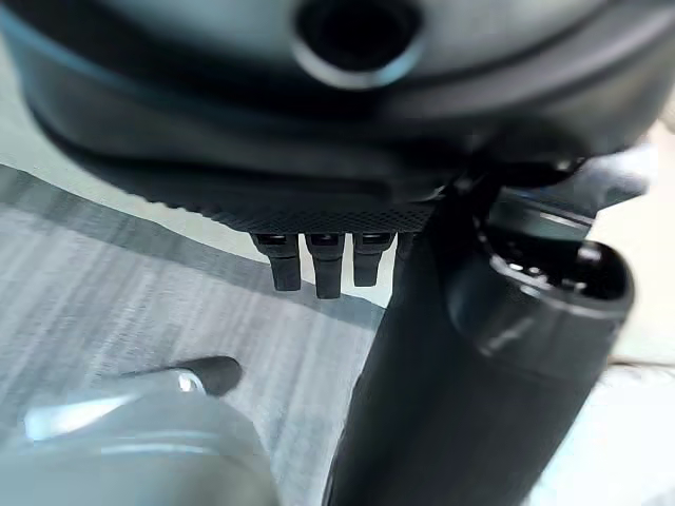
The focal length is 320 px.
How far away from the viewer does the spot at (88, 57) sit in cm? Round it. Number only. 5
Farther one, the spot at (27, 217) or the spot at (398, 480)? spot at (27, 217)
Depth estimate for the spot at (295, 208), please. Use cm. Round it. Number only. 7
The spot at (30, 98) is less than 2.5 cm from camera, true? no
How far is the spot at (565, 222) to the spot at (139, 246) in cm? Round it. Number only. 64
